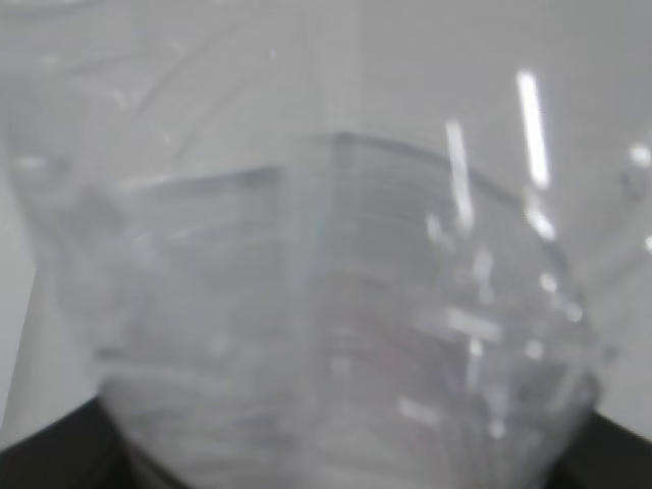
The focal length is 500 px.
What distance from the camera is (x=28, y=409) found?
38.2 cm

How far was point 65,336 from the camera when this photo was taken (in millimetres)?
396

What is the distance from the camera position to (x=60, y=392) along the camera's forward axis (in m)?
0.387

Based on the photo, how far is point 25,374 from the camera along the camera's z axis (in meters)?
0.386

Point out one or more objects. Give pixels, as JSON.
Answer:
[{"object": "bottle", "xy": [326, 306]}]

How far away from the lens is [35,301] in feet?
1.319

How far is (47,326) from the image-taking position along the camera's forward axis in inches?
15.72

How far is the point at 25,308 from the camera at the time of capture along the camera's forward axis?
401mm

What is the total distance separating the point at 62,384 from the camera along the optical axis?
1.272ft
